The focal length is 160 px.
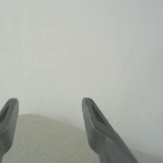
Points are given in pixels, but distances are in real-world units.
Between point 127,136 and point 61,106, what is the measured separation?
25.8 cm

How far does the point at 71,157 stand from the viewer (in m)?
0.383

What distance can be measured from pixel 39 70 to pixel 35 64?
0.029 metres

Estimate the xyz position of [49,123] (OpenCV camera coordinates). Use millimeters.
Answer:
(-98, 127, 488)

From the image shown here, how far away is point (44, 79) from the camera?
0.609 meters

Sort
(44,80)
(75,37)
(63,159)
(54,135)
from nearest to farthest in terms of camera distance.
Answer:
(63,159) → (54,135) → (75,37) → (44,80)

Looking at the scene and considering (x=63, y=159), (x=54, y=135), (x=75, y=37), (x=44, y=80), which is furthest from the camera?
(x=44, y=80)

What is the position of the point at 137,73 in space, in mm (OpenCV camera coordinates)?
(164, -24, 519)

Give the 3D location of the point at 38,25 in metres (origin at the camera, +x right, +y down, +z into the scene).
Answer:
(-0.143, -0.185, 0.531)

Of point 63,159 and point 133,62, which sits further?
point 133,62

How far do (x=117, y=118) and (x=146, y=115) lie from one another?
9.1 cm

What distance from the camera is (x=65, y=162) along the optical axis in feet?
1.199

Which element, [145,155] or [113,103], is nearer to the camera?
[145,155]

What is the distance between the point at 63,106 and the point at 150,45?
35.6 cm

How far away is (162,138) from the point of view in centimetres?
58.0

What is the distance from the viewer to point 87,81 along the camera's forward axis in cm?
57.0

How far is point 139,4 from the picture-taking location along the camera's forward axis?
1.469 feet

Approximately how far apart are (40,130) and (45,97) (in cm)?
20.5

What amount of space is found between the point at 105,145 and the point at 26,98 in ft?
2.098

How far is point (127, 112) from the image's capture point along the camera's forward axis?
577mm

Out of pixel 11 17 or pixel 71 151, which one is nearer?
pixel 71 151

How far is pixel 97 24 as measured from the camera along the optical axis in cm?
49.0

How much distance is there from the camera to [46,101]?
25.44 inches
